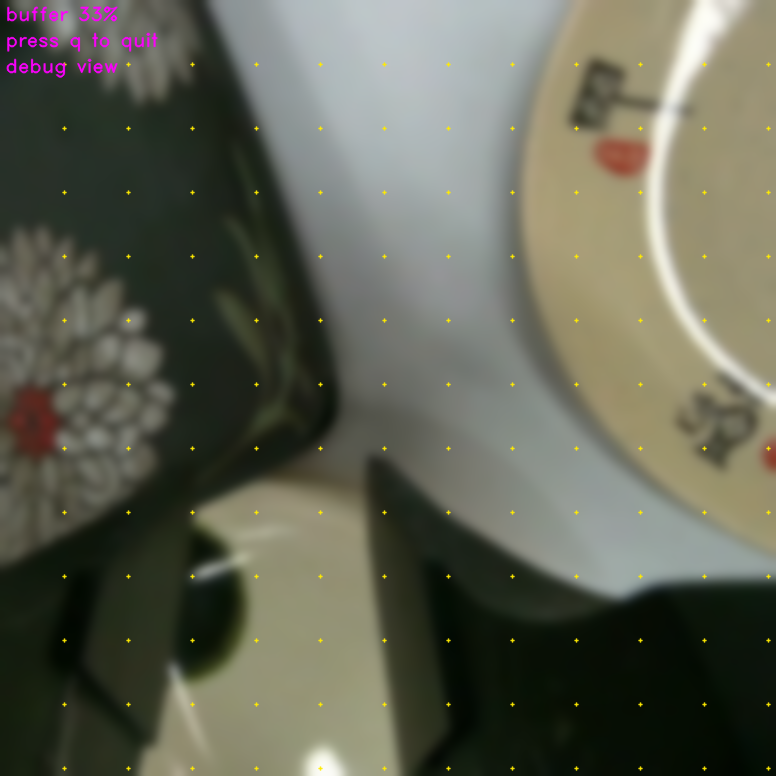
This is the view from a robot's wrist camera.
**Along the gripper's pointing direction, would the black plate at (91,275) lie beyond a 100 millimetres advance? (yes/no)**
no

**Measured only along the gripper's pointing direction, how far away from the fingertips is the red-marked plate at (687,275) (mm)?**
21

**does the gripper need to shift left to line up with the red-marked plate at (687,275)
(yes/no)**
no

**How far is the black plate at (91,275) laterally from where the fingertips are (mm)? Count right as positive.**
-63

